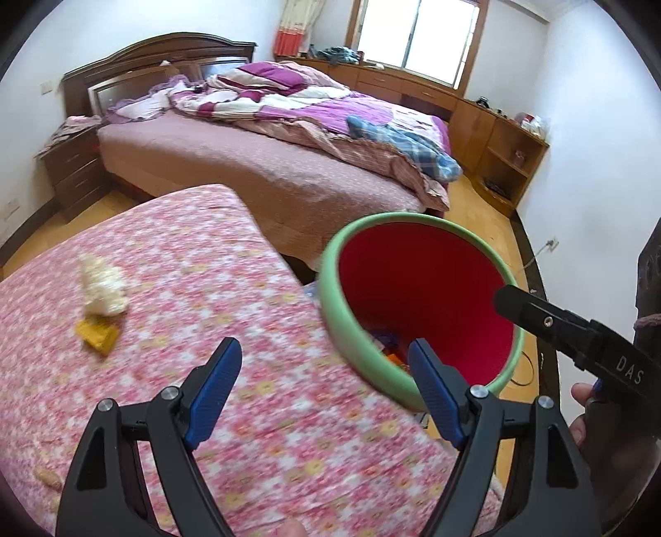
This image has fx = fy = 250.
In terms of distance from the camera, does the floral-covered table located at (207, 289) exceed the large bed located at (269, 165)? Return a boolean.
false
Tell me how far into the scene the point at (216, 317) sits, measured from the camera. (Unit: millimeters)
Depth: 201 millimeters.
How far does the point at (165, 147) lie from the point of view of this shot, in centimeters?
About 75.9 centimeters.
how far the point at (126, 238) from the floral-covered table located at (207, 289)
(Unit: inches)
Around 6.0 inches, point to point.
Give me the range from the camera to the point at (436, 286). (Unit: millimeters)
Estimated at 363 millimeters.
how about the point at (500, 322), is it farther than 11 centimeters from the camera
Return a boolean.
true
